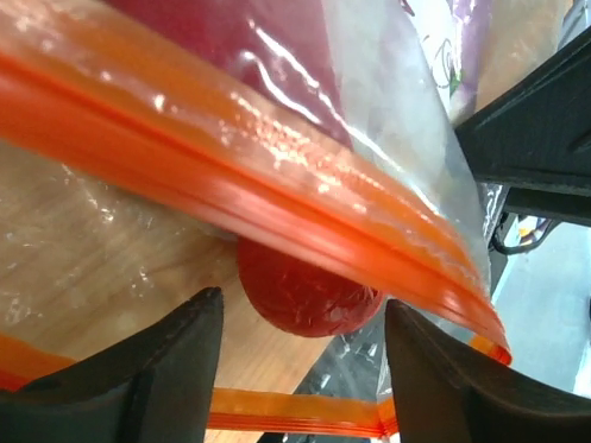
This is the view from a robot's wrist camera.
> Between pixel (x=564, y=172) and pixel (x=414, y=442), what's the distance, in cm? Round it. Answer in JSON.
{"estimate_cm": 8}
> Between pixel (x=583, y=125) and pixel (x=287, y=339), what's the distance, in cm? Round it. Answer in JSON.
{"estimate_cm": 14}
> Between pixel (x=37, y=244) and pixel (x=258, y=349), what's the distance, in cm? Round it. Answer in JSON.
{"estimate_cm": 10}
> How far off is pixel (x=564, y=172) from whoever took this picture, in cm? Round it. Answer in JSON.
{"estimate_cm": 12}
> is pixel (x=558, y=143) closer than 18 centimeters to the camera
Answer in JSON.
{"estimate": true}
